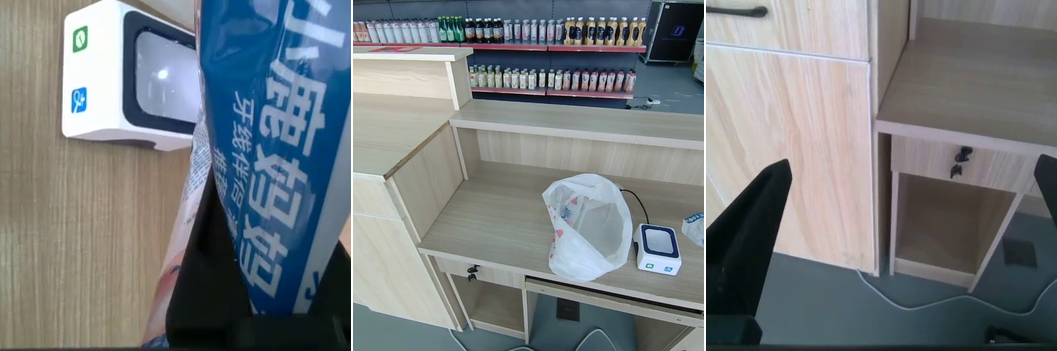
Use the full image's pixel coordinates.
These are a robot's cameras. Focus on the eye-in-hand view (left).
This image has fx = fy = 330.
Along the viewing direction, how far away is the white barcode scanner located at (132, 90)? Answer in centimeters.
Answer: 25.4 cm
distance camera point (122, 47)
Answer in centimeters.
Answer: 24.7 cm
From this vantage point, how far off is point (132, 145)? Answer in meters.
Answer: 0.298 m
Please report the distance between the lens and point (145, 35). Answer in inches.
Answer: 10.5 in
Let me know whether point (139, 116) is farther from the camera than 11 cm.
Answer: yes
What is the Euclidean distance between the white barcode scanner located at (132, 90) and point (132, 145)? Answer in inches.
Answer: 2.3 in
